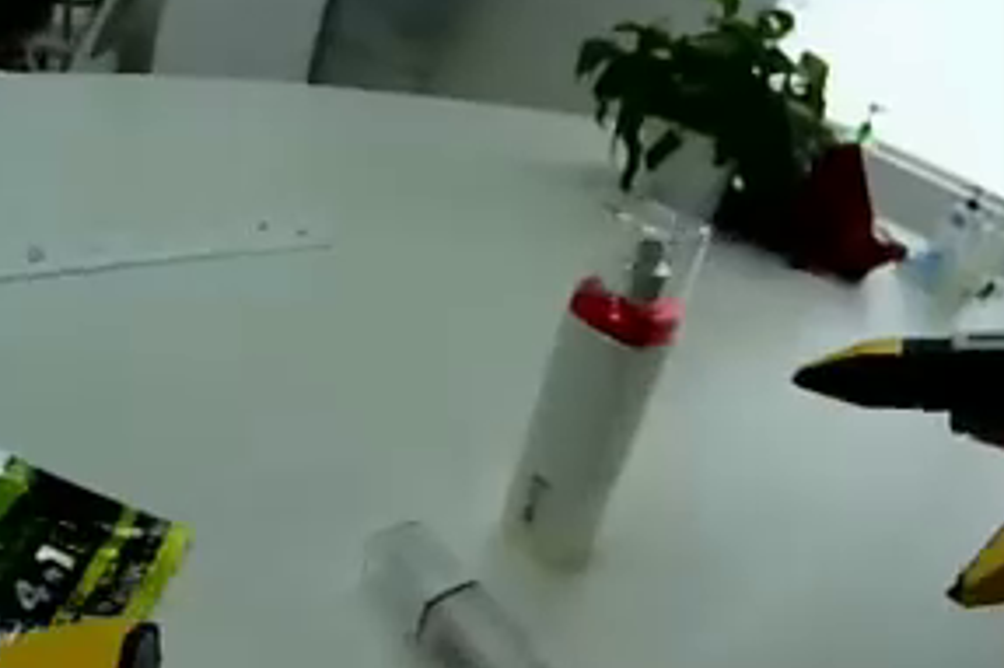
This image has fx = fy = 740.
- need width of the bottle near (624, 323)
Measure in centimeters.
- approximately 4.3 cm
- What's the camera depth reading for the bottle near (624, 323)? Measure in centimeters.
- approximately 28.7 cm
